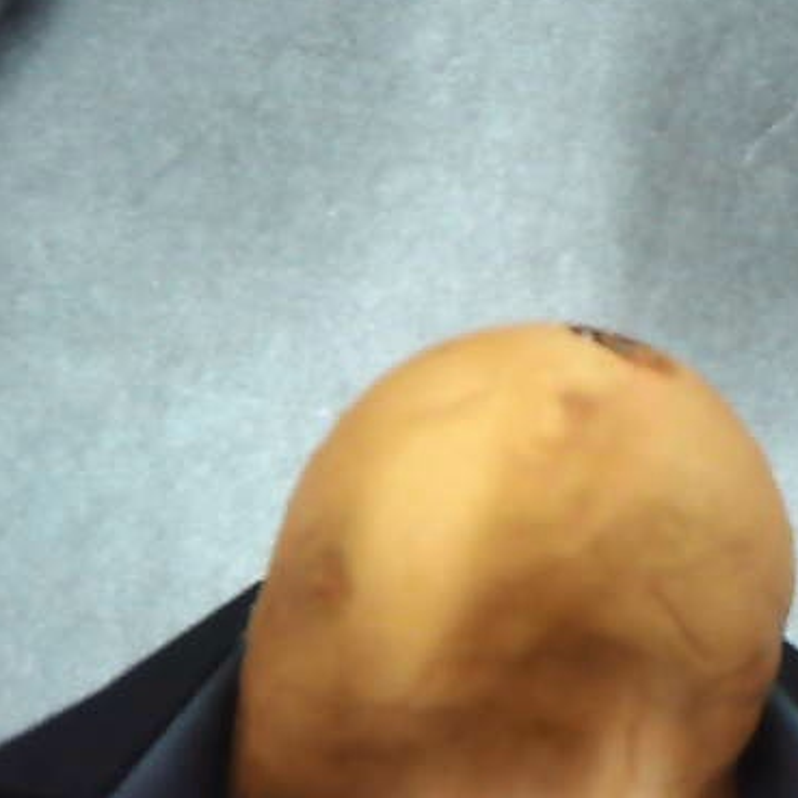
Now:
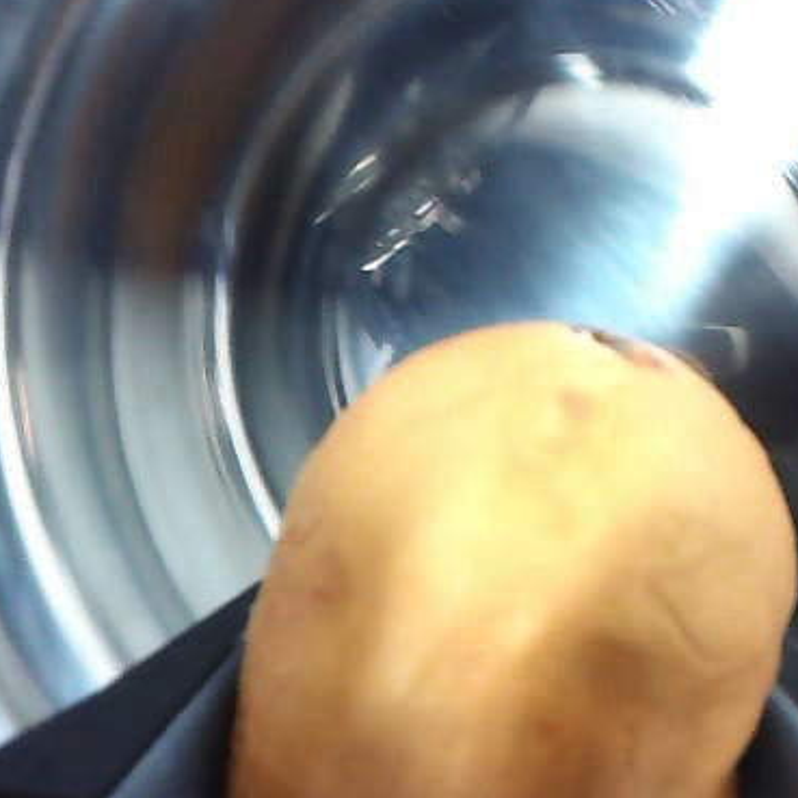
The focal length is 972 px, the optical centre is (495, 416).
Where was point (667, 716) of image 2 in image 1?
moved
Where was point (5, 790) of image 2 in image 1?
on the gripper
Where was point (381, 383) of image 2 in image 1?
moved
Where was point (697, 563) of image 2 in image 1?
moved
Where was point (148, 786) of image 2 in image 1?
on the gripper
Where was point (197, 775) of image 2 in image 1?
on the gripper
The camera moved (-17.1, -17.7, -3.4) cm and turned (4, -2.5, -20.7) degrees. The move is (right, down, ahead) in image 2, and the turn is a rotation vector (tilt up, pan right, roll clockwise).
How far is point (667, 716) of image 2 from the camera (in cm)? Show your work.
In image 1: it moved, so can't triangulate
Estimated depth ≈ 8.4 cm
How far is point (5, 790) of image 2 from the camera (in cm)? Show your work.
In image 1: it moves with the camera, so can't triangulate
Estimated depth ≈ 7.4 cm
